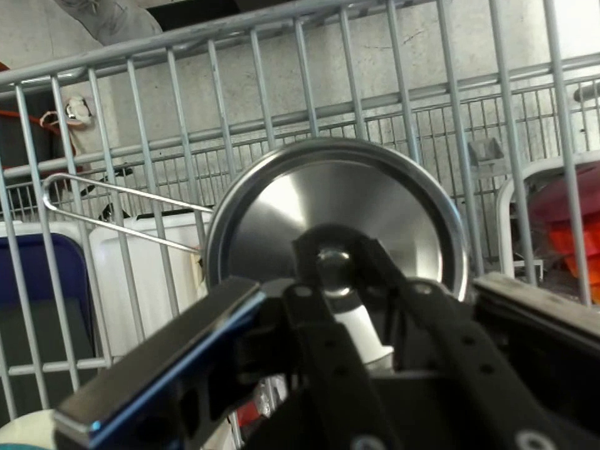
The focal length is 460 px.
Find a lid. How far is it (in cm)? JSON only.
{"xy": [330, 181], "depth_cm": 18.9}
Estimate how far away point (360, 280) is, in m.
0.15
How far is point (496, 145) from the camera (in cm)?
74.0
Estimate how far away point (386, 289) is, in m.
0.13
